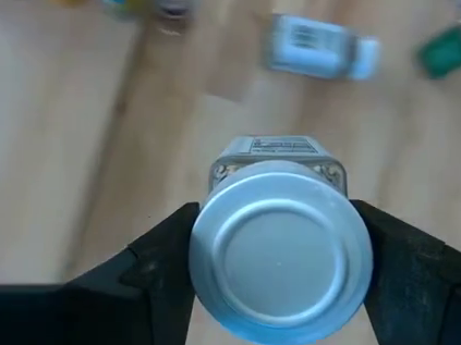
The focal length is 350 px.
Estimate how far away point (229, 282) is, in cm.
8.2
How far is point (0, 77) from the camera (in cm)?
29.0
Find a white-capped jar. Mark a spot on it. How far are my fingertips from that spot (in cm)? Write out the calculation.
Where the fingertips would meet: at (273, 217), depth: about 11.0 cm
White-capped jar: at (316, 49), depth: about 34.1 cm
Ahead = object depth - fingertip depth = 34.1 - 11.0 = 23.1 cm
Right of the fingertips: about 6.4 cm
Down from the fingertips: about -12.1 cm
Distance = sqrt(ahead^2 + right^2 + down^2) = sqrt(23.1^2 + 6.4^2 + (-12.1)^2) = 26.9 cm
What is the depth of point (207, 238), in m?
0.08
